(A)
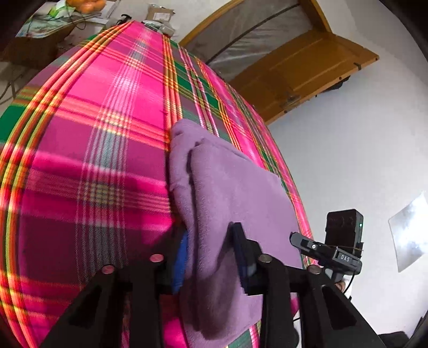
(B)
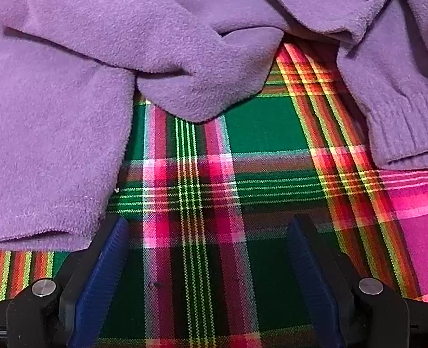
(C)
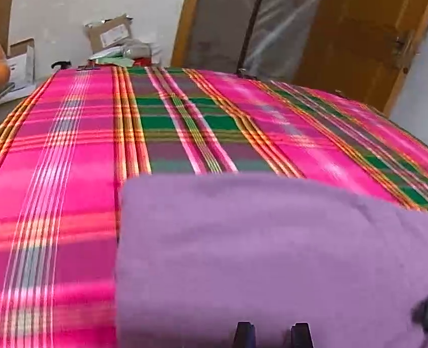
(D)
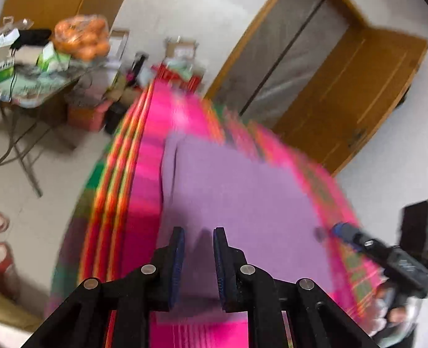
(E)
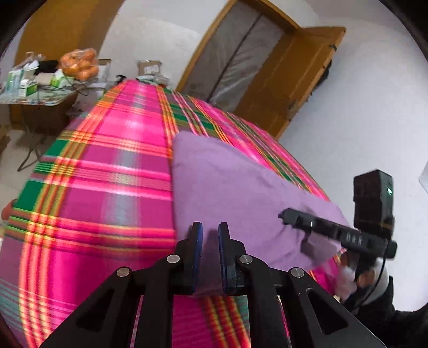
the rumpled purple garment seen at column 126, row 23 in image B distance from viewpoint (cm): 14.9
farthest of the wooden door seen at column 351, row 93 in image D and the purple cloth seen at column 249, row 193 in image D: wooden door
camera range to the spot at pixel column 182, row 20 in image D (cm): 102.6
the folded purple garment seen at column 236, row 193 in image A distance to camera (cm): 14.2
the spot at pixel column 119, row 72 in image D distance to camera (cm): 110.8
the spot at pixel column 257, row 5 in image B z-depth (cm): 18.8
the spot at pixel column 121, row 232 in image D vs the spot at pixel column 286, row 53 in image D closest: spot at pixel column 121, row 232 in image D
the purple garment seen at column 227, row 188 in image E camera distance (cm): 19.0
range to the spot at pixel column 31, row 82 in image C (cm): 138.3
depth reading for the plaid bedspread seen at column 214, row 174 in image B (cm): 13.9
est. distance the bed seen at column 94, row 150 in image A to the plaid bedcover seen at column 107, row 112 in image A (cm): 4.3
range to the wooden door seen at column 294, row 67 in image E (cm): 107.8
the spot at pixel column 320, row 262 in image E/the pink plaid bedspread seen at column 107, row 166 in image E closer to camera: pink plaid bedspread seen at column 107, row 166 in image E
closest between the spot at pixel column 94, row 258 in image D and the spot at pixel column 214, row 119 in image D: spot at pixel column 94, row 258 in image D
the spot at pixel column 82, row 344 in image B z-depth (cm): 7.0
